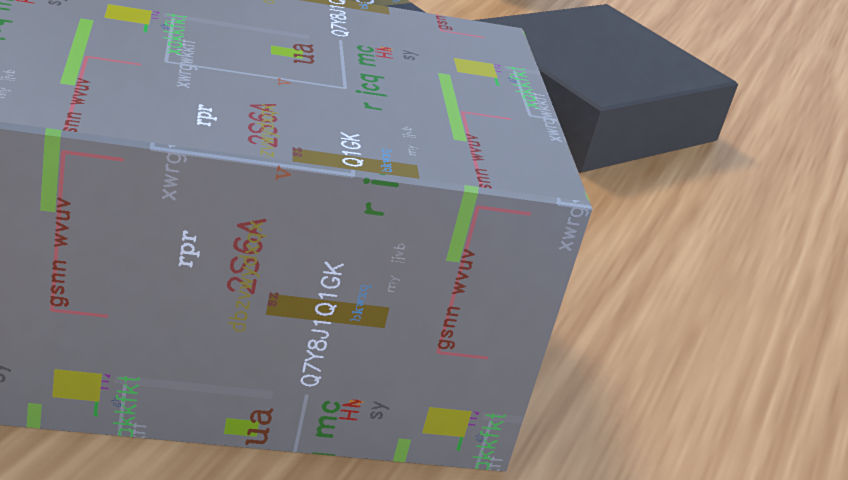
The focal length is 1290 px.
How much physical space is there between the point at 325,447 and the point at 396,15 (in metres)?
0.09

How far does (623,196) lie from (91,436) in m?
0.18

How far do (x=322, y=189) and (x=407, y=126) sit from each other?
25 mm

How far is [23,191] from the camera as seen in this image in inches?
8.17

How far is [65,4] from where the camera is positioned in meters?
0.24

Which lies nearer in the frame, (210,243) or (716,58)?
(210,243)

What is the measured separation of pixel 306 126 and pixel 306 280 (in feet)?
0.09

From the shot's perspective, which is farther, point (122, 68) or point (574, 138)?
point (574, 138)

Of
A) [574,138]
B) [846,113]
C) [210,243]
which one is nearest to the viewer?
[210,243]

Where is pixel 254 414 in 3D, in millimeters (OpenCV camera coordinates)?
(-31, 32, 238)

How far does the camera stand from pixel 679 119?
1.257 ft

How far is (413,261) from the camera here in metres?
0.22

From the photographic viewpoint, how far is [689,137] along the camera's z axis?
1.287ft

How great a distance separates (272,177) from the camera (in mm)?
211

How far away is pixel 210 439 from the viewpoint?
9.45 inches

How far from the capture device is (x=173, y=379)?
23.1 cm

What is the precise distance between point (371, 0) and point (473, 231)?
0.17 m

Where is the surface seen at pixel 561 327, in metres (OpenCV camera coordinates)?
(0.032, 0.020, 0.299)

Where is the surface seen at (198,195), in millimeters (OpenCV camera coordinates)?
(-37, -7, 211)

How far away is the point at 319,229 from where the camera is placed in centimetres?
21.7

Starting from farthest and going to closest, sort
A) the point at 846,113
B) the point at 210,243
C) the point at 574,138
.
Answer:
the point at 846,113, the point at 574,138, the point at 210,243

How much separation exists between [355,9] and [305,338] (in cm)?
7.7
